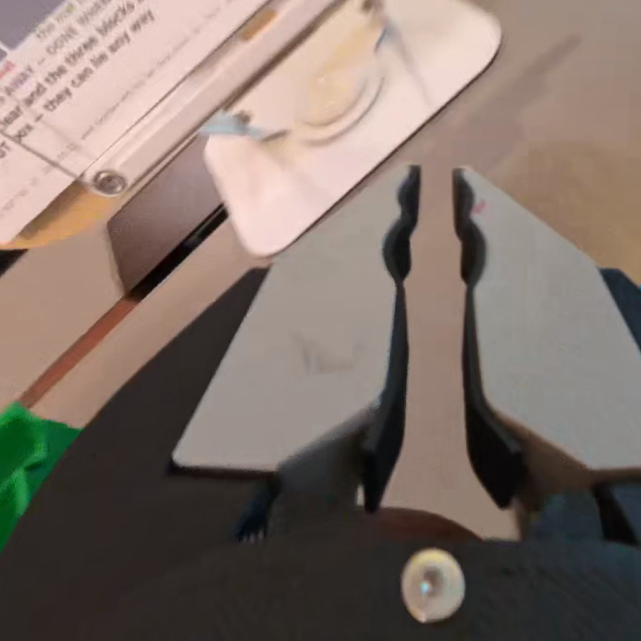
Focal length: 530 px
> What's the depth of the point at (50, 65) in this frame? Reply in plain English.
Depth: 0.231 m.
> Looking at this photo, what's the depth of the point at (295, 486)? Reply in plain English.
The camera is 0.071 m from the point at (295, 486).
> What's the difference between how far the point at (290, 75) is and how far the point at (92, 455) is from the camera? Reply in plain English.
Around 0.338 m, I think.
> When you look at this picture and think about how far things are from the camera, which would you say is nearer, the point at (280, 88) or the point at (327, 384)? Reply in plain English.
I'd say the point at (327, 384).
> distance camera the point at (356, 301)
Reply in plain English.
That's 0.090 m.
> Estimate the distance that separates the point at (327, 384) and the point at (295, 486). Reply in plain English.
Close to 0.014 m.
